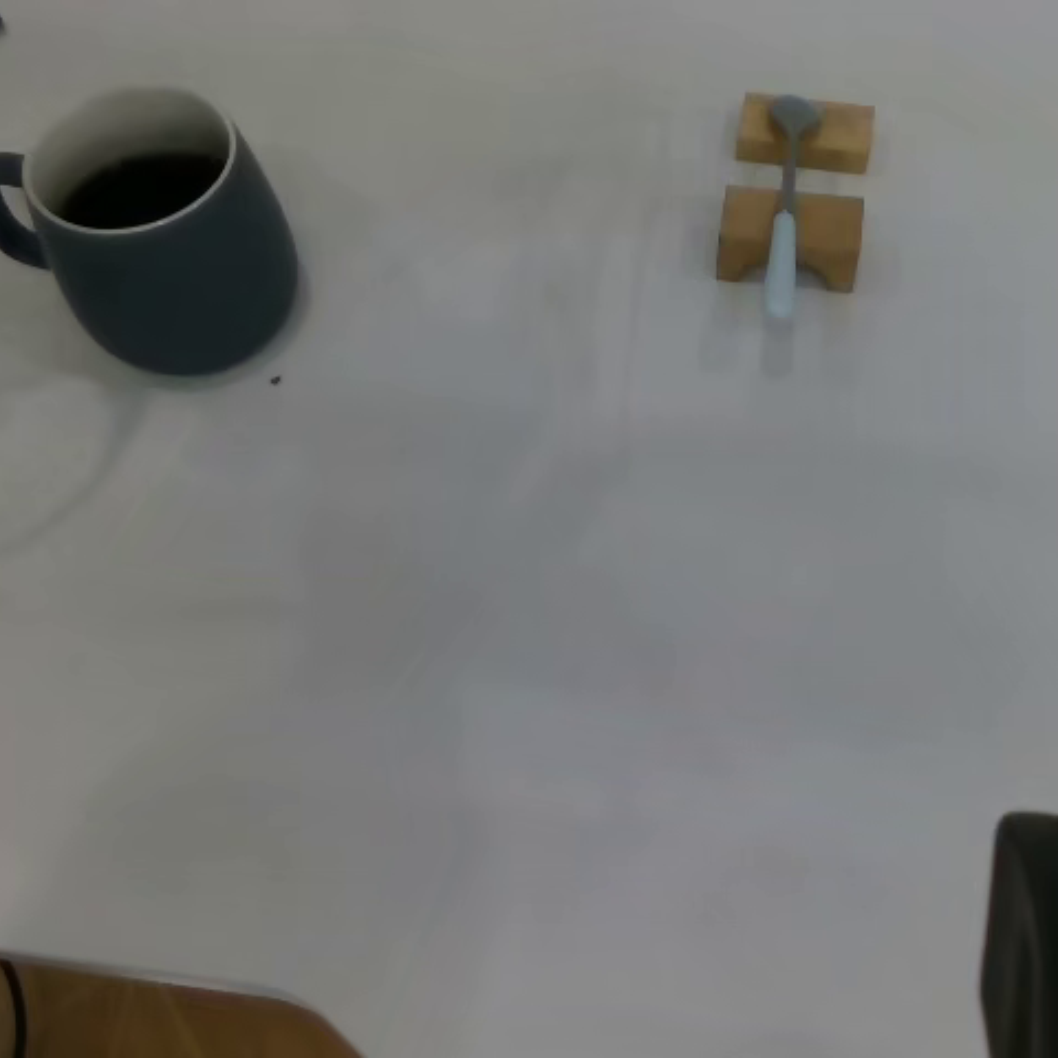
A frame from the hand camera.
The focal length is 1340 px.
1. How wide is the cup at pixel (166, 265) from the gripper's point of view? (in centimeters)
8.9 centimeters
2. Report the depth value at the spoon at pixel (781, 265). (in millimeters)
548 millimeters
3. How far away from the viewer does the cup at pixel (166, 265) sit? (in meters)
0.500 meters
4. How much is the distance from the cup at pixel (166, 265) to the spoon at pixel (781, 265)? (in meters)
0.238 meters
